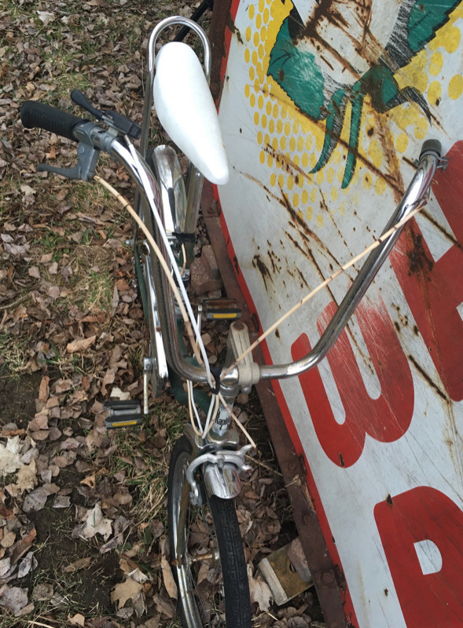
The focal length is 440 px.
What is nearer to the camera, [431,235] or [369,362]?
[431,235]

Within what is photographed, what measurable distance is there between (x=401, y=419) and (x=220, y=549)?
2.61 feet

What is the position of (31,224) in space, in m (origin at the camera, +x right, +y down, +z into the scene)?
(-1.44, -0.65, 3.14)

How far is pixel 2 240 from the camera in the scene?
3025mm

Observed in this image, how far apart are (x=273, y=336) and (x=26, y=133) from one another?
106 inches

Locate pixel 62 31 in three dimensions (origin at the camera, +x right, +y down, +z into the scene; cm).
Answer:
(-159, -265, 411)

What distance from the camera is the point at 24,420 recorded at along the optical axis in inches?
99.0

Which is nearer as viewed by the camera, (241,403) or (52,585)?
(52,585)

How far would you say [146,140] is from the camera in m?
2.09

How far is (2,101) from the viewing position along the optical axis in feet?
11.8

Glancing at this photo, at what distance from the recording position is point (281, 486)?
2.53m

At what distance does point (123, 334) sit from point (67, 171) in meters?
1.66

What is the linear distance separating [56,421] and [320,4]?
7.99ft

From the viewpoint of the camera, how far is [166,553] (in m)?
2.28

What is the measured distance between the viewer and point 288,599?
2191 mm

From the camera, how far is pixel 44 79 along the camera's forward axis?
3801 millimetres

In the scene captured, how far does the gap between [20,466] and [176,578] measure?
1.02 meters

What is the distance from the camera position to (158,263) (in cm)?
135

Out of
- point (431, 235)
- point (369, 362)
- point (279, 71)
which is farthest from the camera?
point (279, 71)

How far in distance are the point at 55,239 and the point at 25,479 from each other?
1.64m

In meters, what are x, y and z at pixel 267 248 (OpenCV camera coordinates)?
(0.20, -0.36, 2.41)

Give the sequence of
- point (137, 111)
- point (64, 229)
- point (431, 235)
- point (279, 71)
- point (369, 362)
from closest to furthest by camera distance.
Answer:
point (431, 235)
point (369, 362)
point (279, 71)
point (64, 229)
point (137, 111)

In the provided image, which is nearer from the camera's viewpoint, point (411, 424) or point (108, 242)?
point (411, 424)
